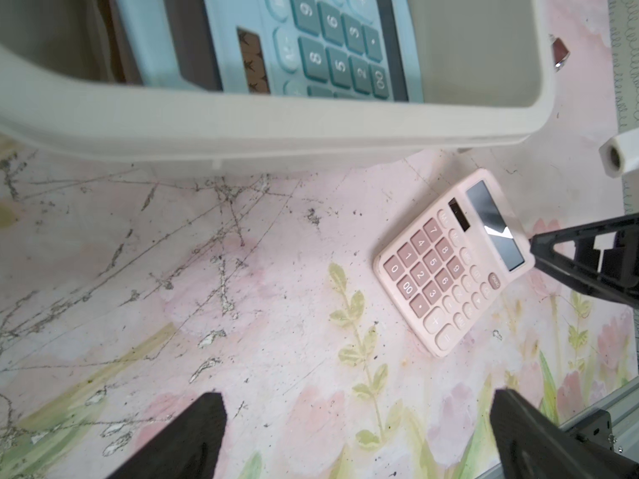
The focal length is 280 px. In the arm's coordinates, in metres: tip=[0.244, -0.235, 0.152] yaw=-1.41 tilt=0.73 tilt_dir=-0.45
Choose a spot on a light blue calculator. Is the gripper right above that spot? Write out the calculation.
Light blue calculator: pixel (305, 48)
Spot straight below the gripper: (275, 336)
Error right in the picture: about -0.011 m (measured in the arm's xy plane; from this camera angle, the point appears right of the landing spot)
Error up in the picture: about 0.143 m
Picture right, in the arm's axes = (cos(yaw), sin(yaw)) = (cos(-1.41), sin(-1.41)) = (0.160, -0.987)
Picture up, in the arm's axes = (-sin(yaw), cos(yaw)) = (0.987, 0.160)
Move = error right * picture right + error up * picture up = -0.011 * (0.160, -0.987) + 0.143 * (0.987, 0.160) = (0.139, 0.034) m
Target = tip + move = (0.244, -0.235) + (0.139, 0.034) = (0.383, -0.201) m
Length of the move = sqrt(0.139^2 + 0.034^2) = 0.143 m
Lined up (within 0.02 m)? 0.143 >= 0.02, so no
